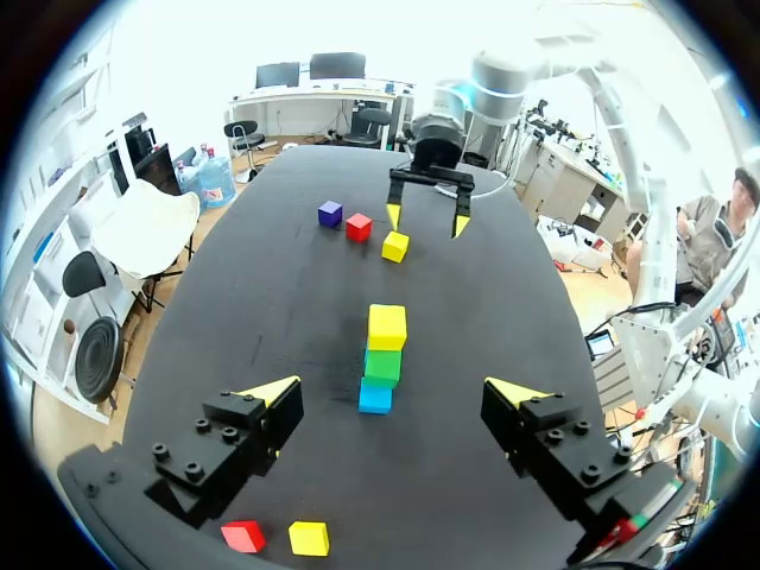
Jaw opening for the yellow cube at pixel <386, 335>? I need it in cm. Digits only. 3.1
Estimate the camera's range to the red cube at pixel <358, 225>. I need it in cm. Digits only. 37.6
I need to know which is nearer the camera, the purple cube at pixel <330, 210> or the blue cube at pixel <375, 400>. blue cube
What's the depth of the yellow cube at pixel <386, 335> in this frame? I need it in cm. Digits only. 20.3
